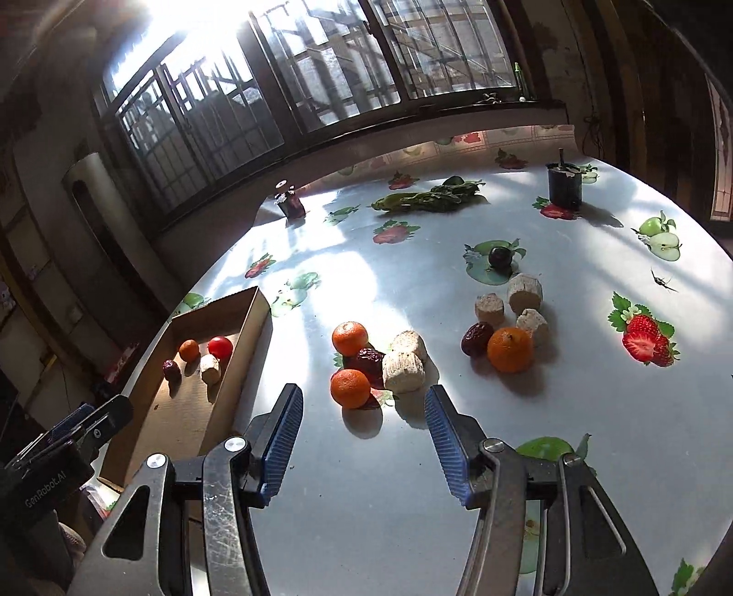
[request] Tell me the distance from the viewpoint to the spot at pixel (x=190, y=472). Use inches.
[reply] 2.4 inches
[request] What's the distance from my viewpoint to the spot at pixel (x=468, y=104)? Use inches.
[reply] 38.0 inches
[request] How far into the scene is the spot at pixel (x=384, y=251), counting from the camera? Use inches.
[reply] 15.2 inches
